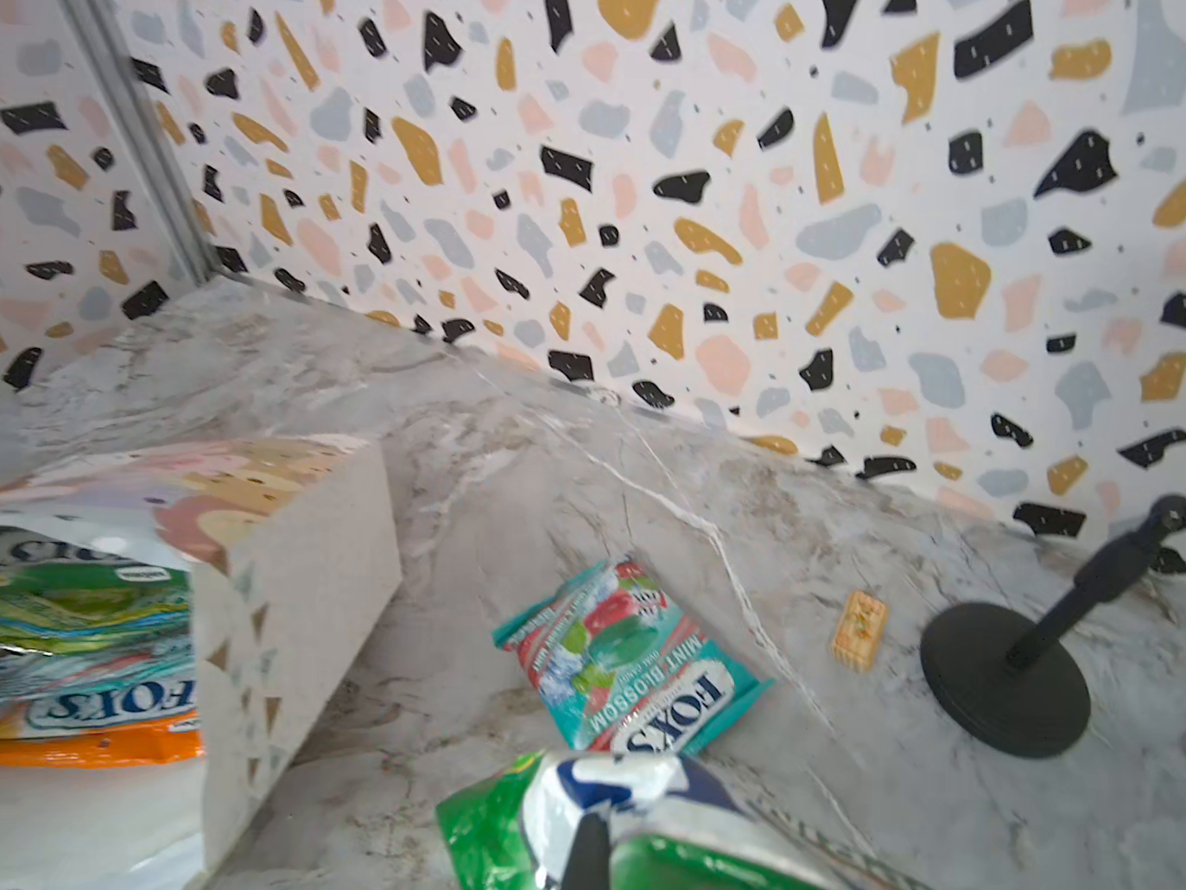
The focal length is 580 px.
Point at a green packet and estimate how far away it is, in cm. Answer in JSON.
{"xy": [15, 562], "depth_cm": 30.0}
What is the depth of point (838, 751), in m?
0.394
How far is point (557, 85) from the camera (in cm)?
48.1
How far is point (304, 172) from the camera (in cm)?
63.3
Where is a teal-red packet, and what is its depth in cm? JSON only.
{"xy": [637, 684], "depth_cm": 38.3}
